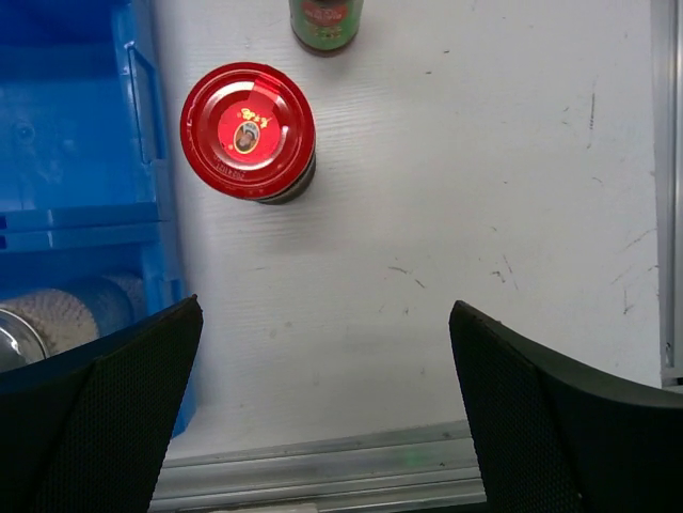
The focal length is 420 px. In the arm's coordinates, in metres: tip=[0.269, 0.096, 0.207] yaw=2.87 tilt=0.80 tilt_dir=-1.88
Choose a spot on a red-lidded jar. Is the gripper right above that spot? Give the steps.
Red-lidded jar: at (248, 128)
Where the gripper would land: (324, 262)
Error right in the image ≈ -0.038 m
Error up in the image ≈ 0.076 m
Image right, in the arm's axes = (cos(yaw), sin(yaw)) = (cos(2.87), sin(2.87)) = (-0.963, 0.268)
Image up, in the arm's axes = (-sin(yaw), cos(yaw)) = (-0.268, -0.963)
Move = error right * image right + error up * image up = -0.038 * (-0.963, 0.268) + 0.076 * (-0.268, -0.963) = (0.016, -0.083) m
Goal = tip + move = (0.269, 0.096) + (0.016, -0.083) = (0.285, 0.013) m
Length of the move = sqrt(0.016^2 + (-0.083)^2) = 0.085 m
Lined up (within 0.02 m)? 0.085 >= 0.02, so no
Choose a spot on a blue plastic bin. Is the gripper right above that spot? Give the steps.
Blue plastic bin: at (89, 208)
Where the gripper would land: (324, 262)
Error right in the image ≈ -0.137 m
Error up in the image ≈ 0.039 m
Image right, in the arm's axes = (cos(yaw), sin(yaw)) = (cos(2.87), sin(2.87)) = (-0.963, 0.268)
Image up, in the arm's axes = (-sin(yaw), cos(yaw)) = (-0.268, -0.963)
Move = error right * image right + error up * image up = -0.137 * (-0.963, 0.268) + 0.039 * (-0.268, -0.963) = (0.121, -0.074) m
Goal = tip + move = (0.269, 0.096) + (0.121, -0.074) = (0.390, 0.022) m
Length of the move = sqrt(0.121^2 + (-0.074)^2) = 0.142 m
Lined up (within 0.02 m)? 0.142 >= 0.02, so no
